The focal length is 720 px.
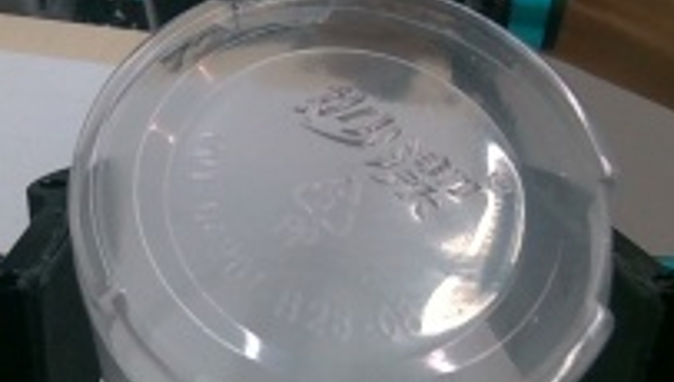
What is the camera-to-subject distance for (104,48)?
1.964 feet

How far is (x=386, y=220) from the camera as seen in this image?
0.285 ft

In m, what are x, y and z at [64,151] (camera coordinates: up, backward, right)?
(0.026, -0.439, -0.172)

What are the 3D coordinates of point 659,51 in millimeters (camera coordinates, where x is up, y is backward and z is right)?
(63, -347, 143)

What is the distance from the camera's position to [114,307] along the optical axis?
0.252 ft

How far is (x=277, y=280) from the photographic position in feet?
0.267

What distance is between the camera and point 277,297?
0.265ft

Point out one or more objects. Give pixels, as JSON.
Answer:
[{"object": "clear plastic cup", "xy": [333, 310]}]

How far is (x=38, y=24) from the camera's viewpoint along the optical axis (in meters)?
0.636

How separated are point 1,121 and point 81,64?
0.345 feet

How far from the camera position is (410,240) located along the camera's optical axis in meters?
0.086

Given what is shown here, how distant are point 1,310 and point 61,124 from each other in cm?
42.7

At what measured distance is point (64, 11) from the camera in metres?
1.904
